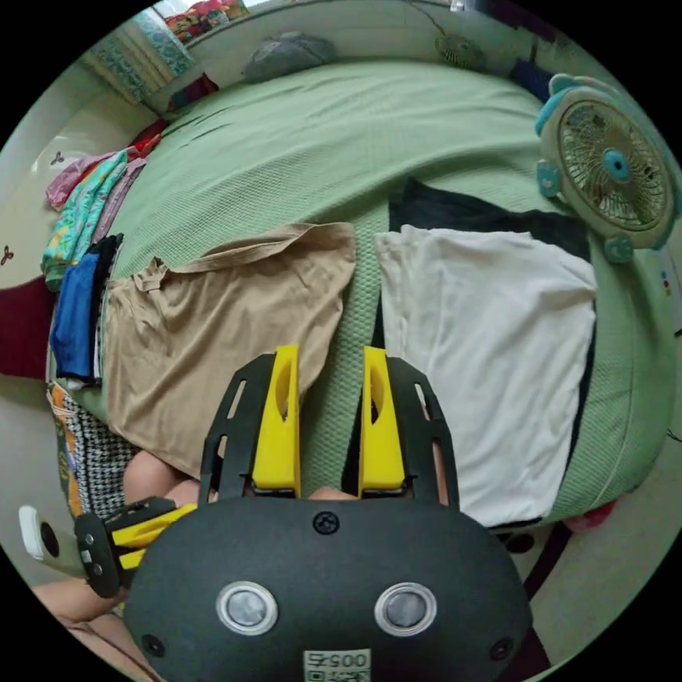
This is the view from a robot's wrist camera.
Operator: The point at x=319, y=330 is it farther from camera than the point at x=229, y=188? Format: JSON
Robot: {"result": false}
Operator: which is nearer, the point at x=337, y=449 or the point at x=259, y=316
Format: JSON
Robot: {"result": "point at x=337, y=449"}
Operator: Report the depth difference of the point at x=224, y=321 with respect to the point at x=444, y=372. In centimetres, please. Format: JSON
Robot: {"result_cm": 9.4}
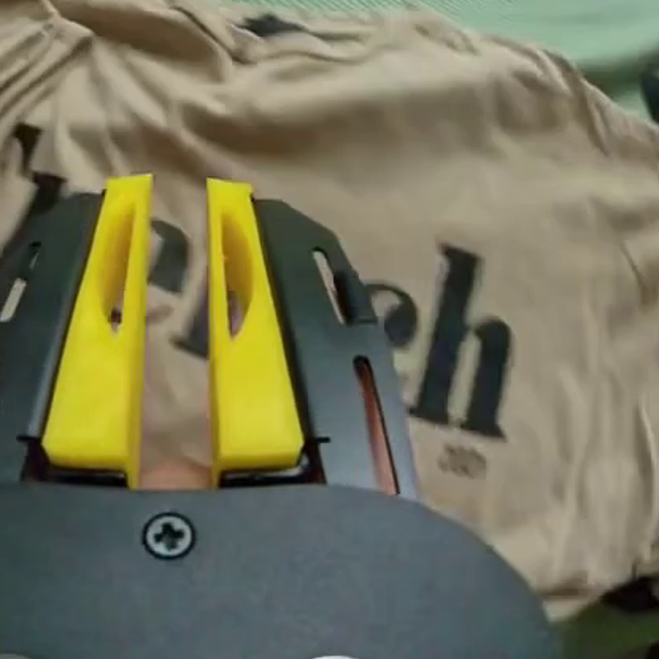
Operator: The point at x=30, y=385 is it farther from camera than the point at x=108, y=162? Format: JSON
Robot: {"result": false}
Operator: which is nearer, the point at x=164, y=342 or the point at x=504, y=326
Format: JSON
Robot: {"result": "point at x=164, y=342"}
